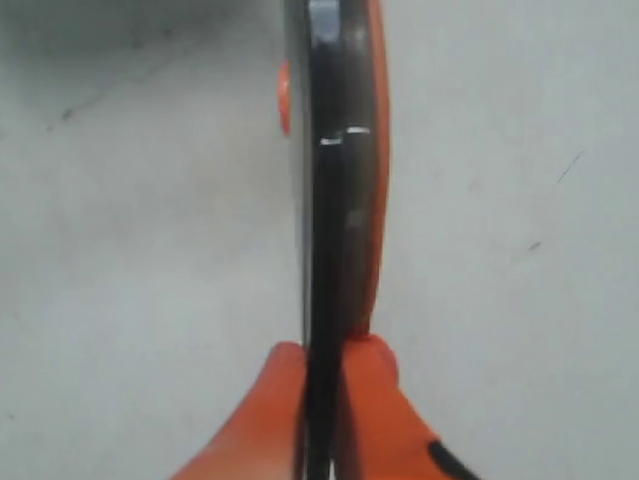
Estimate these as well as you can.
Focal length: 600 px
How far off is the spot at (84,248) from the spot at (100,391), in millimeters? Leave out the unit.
72

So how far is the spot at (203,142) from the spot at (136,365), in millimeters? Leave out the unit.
116

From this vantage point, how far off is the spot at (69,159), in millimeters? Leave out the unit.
284

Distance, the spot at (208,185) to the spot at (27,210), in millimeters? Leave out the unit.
83

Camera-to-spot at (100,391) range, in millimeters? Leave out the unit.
300

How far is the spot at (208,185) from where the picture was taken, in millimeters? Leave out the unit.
304

